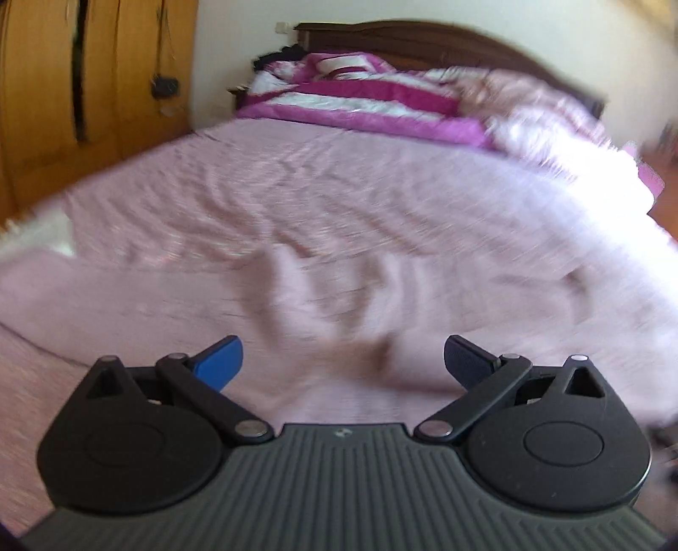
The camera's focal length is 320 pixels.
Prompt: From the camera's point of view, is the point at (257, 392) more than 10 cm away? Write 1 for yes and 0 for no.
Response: 1

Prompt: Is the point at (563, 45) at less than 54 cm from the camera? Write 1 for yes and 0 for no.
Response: 0

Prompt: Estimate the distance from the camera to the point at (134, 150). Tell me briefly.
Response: Estimated at 173.0 cm.

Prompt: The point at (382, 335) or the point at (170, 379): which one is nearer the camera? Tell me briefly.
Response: Should be the point at (170, 379).

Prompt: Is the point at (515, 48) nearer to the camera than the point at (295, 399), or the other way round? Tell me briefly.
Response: The point at (295, 399), it seems.

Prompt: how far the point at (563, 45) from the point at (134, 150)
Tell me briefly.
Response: Close to 299.4 cm.

